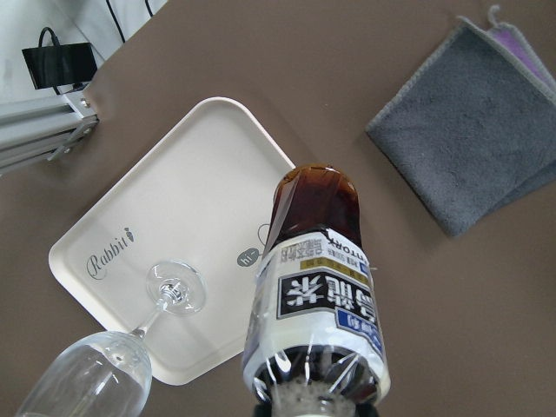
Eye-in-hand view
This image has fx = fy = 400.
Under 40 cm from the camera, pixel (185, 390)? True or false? False.
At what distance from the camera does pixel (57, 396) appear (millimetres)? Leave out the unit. 269
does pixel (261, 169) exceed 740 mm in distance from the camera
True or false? False.
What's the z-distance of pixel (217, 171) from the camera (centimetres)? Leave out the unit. 38.2
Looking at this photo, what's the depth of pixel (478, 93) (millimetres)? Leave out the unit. 305
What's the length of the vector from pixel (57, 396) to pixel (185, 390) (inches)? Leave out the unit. 10.0
